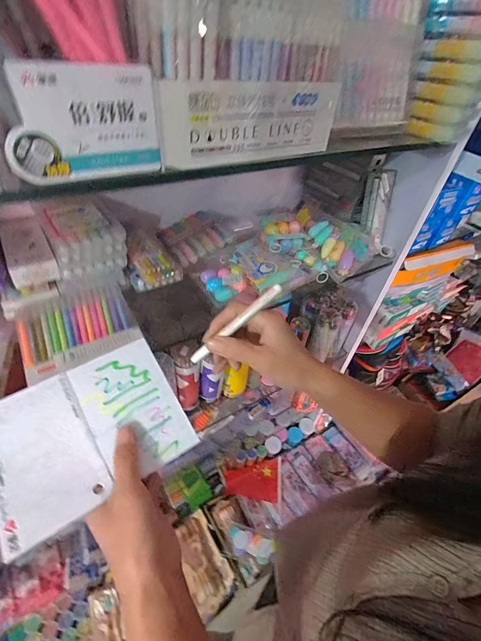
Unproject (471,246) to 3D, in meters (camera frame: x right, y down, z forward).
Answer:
(0.616, -0.199, 0.815)

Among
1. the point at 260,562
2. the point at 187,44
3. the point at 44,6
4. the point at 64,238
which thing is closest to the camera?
the point at 44,6

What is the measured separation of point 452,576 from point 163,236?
0.612 m

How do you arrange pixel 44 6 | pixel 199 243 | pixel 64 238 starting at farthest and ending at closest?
pixel 199 243, pixel 64 238, pixel 44 6

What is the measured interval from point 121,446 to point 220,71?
0.346 m

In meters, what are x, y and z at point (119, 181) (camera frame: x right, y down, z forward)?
(-0.109, -0.126, 0.276)

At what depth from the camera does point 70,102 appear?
223mm

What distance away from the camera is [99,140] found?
0.812ft

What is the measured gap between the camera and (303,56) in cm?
30.5

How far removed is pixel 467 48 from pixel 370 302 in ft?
1.615

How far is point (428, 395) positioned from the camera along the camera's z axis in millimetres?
1382

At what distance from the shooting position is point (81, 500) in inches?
9.92

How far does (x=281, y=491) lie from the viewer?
107.5 centimetres

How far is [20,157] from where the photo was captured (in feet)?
0.746

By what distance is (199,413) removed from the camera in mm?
753

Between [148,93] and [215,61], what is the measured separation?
0.070 meters

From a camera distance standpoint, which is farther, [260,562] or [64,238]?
[260,562]

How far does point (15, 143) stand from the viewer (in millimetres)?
222

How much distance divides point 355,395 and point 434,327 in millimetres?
1345

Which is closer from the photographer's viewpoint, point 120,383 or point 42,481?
point 42,481

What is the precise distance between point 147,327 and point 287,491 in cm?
82.3

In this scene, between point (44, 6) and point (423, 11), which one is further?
point (423, 11)

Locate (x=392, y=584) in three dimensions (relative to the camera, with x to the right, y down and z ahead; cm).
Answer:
(9.4, 16.3, 18.8)
